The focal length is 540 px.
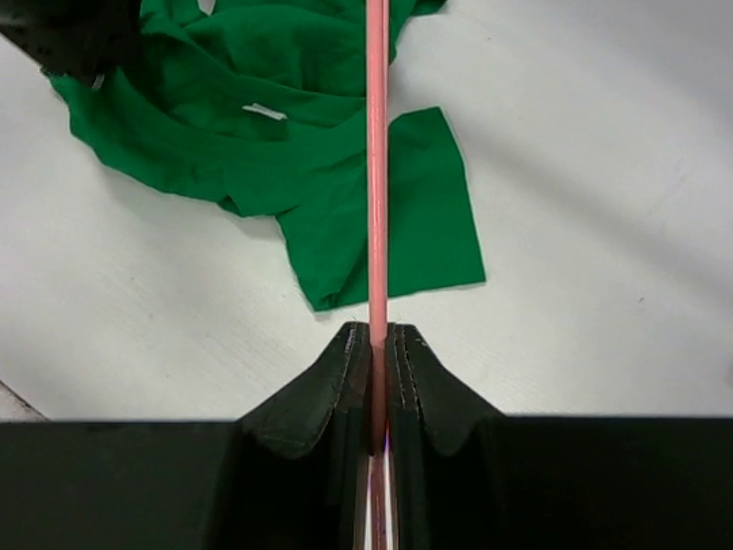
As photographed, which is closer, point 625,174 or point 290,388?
point 290,388

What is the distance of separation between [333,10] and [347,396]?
44.1 centimetres

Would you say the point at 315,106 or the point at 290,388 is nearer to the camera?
the point at 290,388

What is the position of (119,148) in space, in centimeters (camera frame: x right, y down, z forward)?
(-18.7, -9.6, 40.4)

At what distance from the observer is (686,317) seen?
1.411 feet

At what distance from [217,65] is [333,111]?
0.094m

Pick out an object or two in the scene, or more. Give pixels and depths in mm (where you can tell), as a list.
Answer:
- shirt [289,126]: 426 mm
- hanger wire [377,140]

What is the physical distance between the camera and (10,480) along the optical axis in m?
0.032

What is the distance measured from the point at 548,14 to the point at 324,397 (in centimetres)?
51.1

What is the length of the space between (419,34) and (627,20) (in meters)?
0.198

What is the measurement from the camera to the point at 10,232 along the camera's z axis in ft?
1.470

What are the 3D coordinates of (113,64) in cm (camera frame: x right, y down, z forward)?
(-15.8, -13.1, 32.9)

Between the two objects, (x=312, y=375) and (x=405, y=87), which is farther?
(x=405, y=87)

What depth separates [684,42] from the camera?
48.1 cm

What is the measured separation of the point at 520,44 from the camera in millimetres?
482

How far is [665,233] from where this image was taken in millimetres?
445

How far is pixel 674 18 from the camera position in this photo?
19.16 inches

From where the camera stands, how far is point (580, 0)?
491mm
